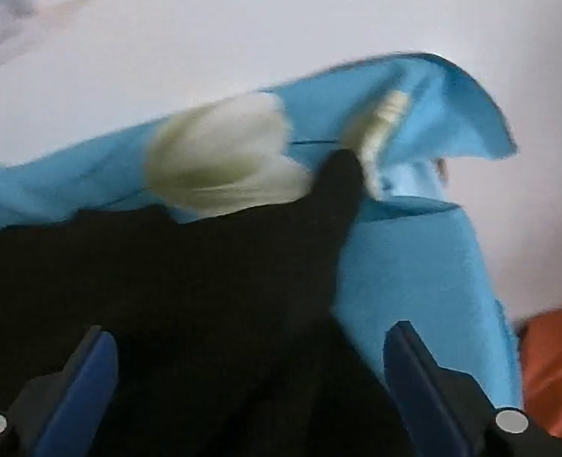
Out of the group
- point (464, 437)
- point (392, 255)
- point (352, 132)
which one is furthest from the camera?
point (352, 132)

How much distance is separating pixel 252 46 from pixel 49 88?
0.524 feet

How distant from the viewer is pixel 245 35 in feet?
0.88

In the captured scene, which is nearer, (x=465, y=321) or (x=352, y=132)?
(x=465, y=321)

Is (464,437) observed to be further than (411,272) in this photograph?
No

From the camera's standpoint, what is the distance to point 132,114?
31.8 cm

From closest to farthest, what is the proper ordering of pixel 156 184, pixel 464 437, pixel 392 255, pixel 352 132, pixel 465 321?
pixel 464 437 < pixel 465 321 < pixel 392 255 < pixel 352 132 < pixel 156 184

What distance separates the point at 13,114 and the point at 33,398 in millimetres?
322

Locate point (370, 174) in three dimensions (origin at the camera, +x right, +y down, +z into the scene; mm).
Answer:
(52, -31, 262)

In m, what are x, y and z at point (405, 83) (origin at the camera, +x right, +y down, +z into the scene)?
(0.074, -0.084, 0.256)

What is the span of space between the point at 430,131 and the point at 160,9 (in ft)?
0.58

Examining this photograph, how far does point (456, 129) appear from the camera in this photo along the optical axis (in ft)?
0.81

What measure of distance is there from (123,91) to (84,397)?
0.26 m

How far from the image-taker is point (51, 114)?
323mm

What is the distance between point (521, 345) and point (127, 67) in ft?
1.66

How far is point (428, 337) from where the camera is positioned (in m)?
0.19

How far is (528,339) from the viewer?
0.48 metres

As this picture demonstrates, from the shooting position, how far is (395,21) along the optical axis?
0.25 metres

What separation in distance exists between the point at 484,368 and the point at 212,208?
22.3cm

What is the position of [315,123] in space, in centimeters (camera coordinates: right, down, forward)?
(2.2, -6.7, 29.0)

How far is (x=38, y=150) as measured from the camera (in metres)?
0.35

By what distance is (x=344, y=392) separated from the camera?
0.565ft

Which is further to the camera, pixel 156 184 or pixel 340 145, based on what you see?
pixel 156 184
